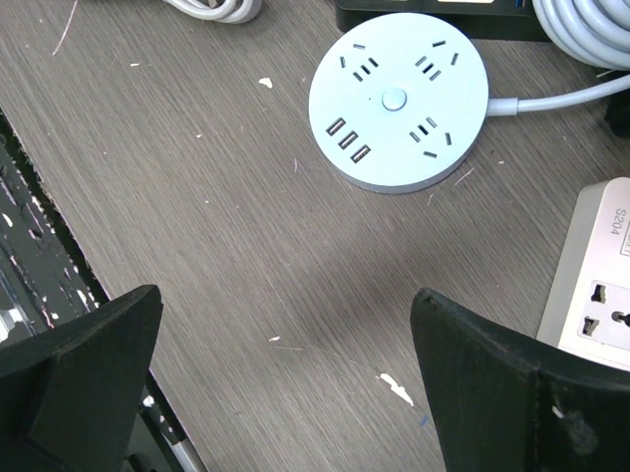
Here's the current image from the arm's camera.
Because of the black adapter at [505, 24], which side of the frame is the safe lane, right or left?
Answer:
left
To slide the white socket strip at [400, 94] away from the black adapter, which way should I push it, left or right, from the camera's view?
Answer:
left
